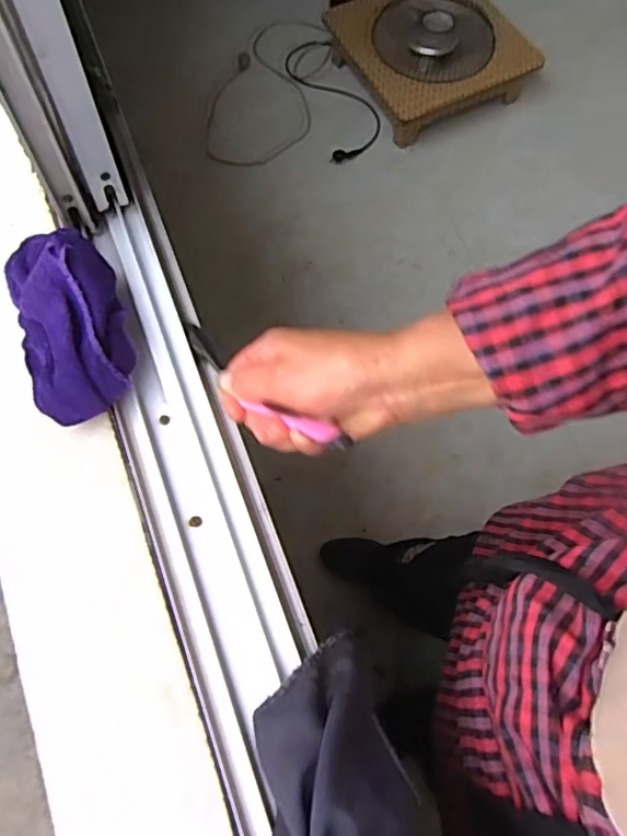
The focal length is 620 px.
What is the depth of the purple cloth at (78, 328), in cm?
43.2
